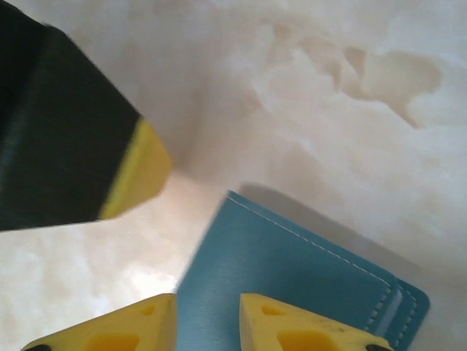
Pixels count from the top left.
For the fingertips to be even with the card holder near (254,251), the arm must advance 3.4 cm.
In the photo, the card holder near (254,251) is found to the right of the gripper.
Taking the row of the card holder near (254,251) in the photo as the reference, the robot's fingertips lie below it.
